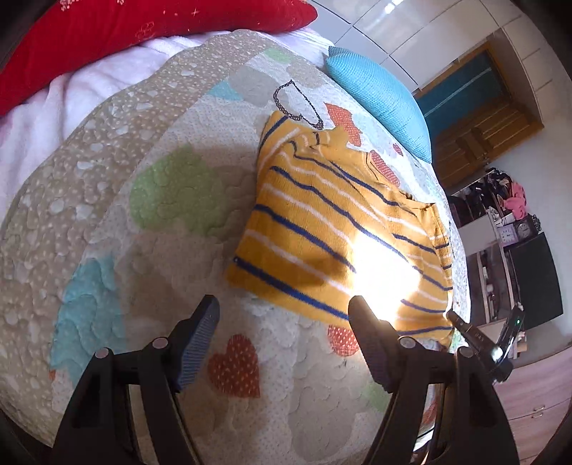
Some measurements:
Point (148, 187) is how far from the camera?
about 5.8 inches

Which is further off, point (154, 260) or point (295, 190)?
point (295, 190)

How much distance separates the camera from point (145, 230)?
about 5.3 inches

Distance from point (154, 260) to point (250, 417)?
about 5.1 inches

Give me the depth of point (274, 96).
about 11.6 inches

i need the depth for point (250, 417)
about 4.7 inches

